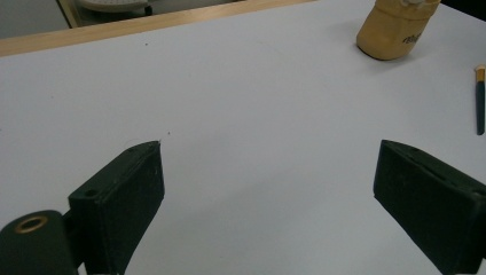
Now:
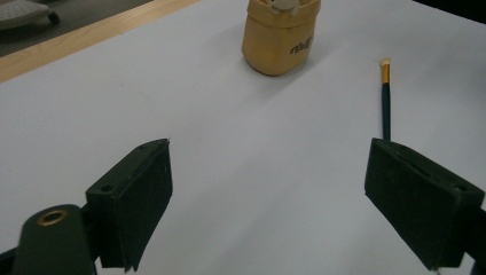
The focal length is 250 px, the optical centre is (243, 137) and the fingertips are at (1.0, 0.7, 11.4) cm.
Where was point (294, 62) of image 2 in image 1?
[401, 51]
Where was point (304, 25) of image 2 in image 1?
[421, 21]
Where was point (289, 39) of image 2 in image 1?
[406, 29]
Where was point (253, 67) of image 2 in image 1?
[364, 51]
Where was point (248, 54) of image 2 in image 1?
[363, 38]
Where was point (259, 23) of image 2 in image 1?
[384, 13]
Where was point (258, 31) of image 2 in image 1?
[381, 19]
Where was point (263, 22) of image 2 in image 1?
[388, 12]
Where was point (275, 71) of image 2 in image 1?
[385, 55]
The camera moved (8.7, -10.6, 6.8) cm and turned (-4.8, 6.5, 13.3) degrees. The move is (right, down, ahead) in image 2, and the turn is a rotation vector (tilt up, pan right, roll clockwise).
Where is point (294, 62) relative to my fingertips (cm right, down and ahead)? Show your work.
In image 1: (401, 51)
Lens distortion: small
Without the rotation = (401, 51) rotated by (4.8, -6.5, -13.3) degrees = (344, 2)
Disparity in y = 2 − 62 = -60 px
Pixels from centre = 2 − 137 = -135 px
Depth = (focal length × move down − pixels from centre × move ahead) ÷ disparity = (250 × (-10.6) − (-135) × 6.8) ÷ (-60) = (-2650 − (-918)) ÷ (-60) = -1732 ÷ (-60) = 28.9 cm
Right of the camera = (x − centre x) × depth ÷ focal length = (294 − 243) × 28.9 ÷ 250 = 5.9 cm
Down from the camera = (y − centre y) × depth ÷ focal length = (62 − 137) × 28.9 ÷ 250 = -8.7 cm
From the fingertips = (right, down, depth) − fingertips = (5.9, -8.7, 28.9) − (1.0, 0.7, 11.4) = (4.9, -9.4, 17.5) cm
Is that point where the fingertips would close? no
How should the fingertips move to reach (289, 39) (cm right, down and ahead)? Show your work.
In image 1: (406, 29)
Lens distortion: small
Without the rotation = (406, 29) rotated by (4.8, -6.5, -13.3) degrees = (344, -21)
Disparity in y = -21 − 39 = -60 px
Pixels from centre = -21 − 137 = -158 px
Depth = (focal length × move down − pixels from centre × move ahead) ÷ disparity = (250 × (-10.6) − (-158) × 6.8) ÷ (-60) = (-2650 − (-1074.4)) ÷ (-60) = -1575.6 ÷ (-60) = 26.3 cm
Right of the camera = (x − centre x) × depth ÷ focal length = (289 − 243) × 26.3 ÷ 250 = 4.8 cm
Down from the camera = (y − centre y) × depth ÷ focal length = (39 − 137) × 26.3 ÷ 250 = -10.3 cm
From the fingertips = (right, down, depth) − fingertips = (4.8, -10.3, 26.3) − (1.0, 0.7, 11.4) = (3.8, -11.0, 14.9) cm
Is that point where the fingertips would close? no
